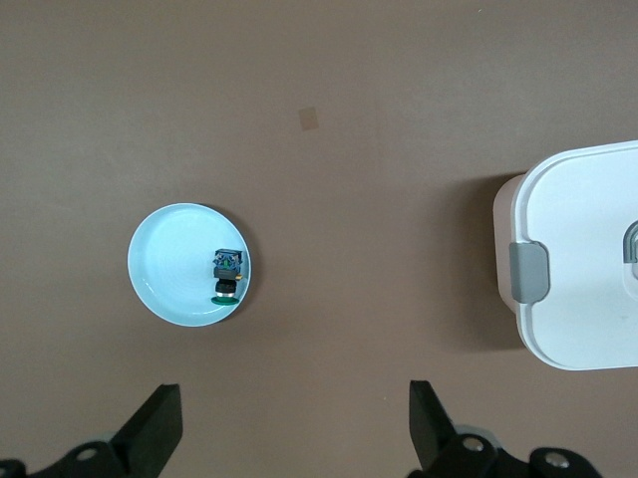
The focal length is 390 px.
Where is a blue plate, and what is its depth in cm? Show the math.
Position in the image: (170, 259)
Opposite edges: (144, 220), (234, 310)
Apparent size = sqrt((234 - 144)**2 + (310 - 220)**2) = 127 px
True size ~ 18.6 cm
Depth = focal length * true size / apparent size = 390 * 18.6 / 127 = 57.1 cm
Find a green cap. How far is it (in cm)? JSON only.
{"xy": [225, 274], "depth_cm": 55.1}
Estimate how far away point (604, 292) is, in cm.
39.8
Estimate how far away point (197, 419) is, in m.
0.619
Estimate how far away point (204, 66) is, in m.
0.540
